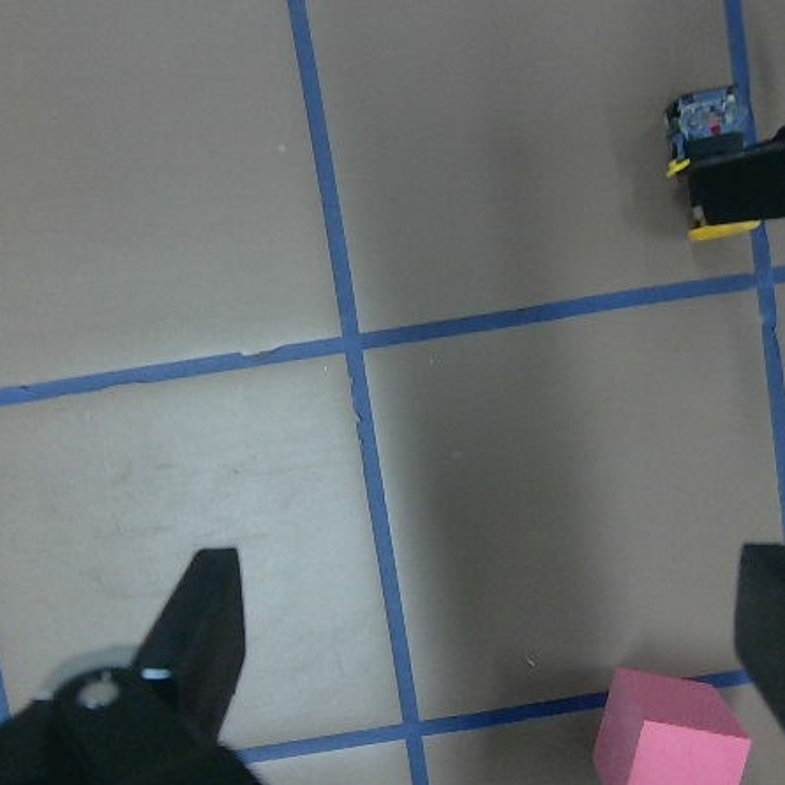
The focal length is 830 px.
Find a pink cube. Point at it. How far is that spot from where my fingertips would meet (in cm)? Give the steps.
Where the fingertips would meet: at (488, 564), depth ~ 15.9 cm
Pink cube: at (671, 736), depth ~ 43.6 cm
Forward = object depth - fingertip depth = 43.6 - 15.9 = 27.7 cm
Right of the fingertips ~ 11.7 cm
Down from the fingertips ~ 15.9 cm
Total distance = sqrt(forward**2 + right**2 + down**2) = sqrt(27.7**2 + 11.7**2 + 15.9**2) = 34.0 cm
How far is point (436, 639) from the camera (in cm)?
49.1
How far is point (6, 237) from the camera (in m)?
0.46
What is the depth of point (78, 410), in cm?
47.2
